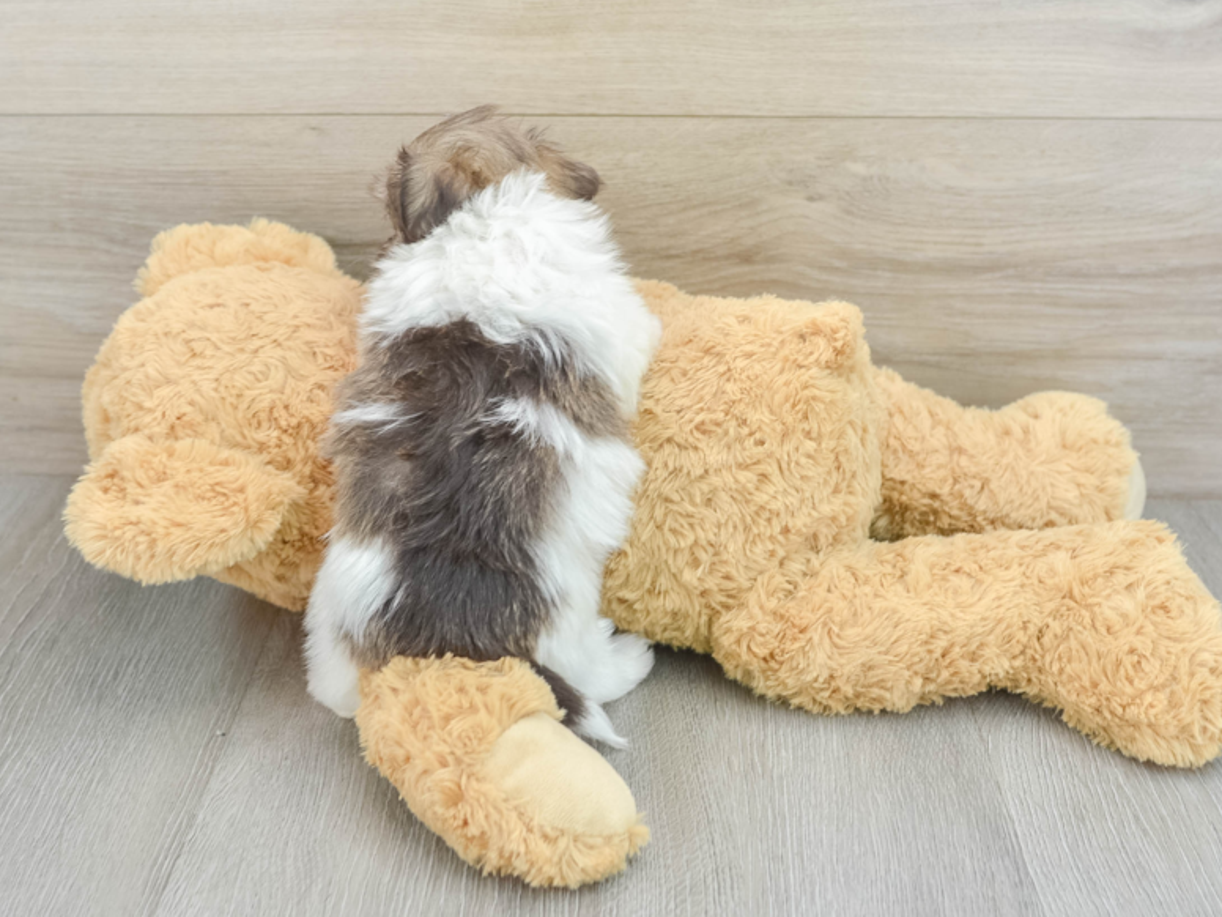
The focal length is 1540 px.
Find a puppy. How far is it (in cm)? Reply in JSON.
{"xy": [485, 429], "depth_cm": 68.9}
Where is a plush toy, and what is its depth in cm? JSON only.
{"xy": [709, 563], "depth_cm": 75.5}
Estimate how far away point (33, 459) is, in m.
1.011
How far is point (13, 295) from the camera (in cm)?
94.4
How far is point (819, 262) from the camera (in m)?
0.887
